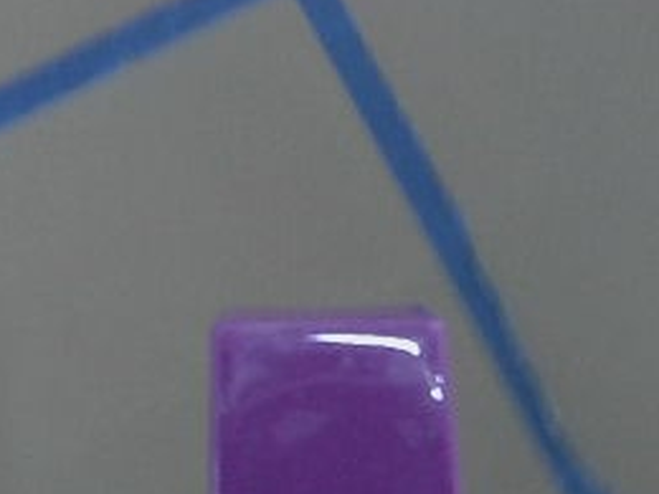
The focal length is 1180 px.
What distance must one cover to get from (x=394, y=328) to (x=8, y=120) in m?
0.214

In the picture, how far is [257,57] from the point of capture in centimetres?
33.8

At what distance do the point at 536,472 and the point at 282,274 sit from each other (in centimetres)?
8.6

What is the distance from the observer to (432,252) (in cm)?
33.2

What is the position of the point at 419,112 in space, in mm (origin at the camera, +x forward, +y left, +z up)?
(340, -26, 39)

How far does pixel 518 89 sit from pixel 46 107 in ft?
0.445

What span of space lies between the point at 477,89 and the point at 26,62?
13.0 centimetres

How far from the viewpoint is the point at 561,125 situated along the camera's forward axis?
0.344 metres

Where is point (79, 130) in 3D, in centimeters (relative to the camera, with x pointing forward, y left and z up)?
(32.7, 7.0, 3.3)

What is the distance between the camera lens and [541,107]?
34.4cm

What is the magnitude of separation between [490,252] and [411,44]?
65 millimetres

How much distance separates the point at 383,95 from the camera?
13.38 inches

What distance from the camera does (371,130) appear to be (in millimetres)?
337

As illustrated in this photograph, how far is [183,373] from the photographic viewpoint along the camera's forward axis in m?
0.318

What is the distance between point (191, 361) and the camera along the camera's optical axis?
0.319 meters

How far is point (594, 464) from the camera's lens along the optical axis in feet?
1.069

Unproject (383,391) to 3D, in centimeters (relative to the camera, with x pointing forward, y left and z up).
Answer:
(13.6, -0.6, -1.6)

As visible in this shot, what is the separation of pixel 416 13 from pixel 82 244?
0.118 metres
